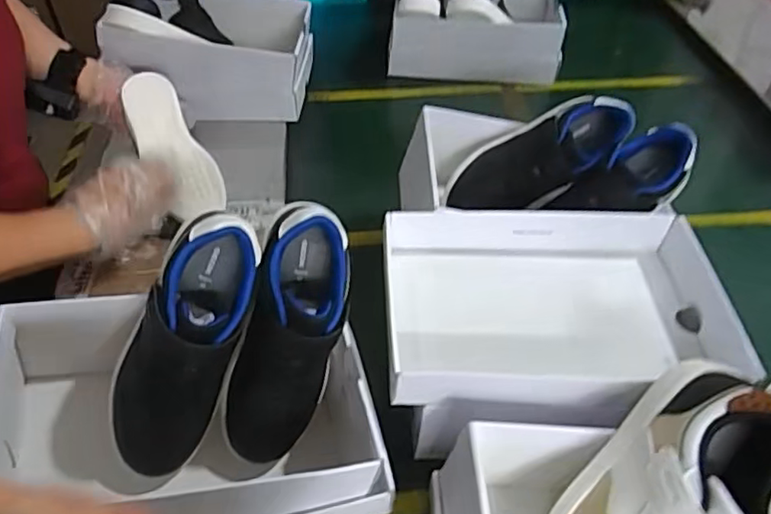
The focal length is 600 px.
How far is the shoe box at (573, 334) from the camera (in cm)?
57.0
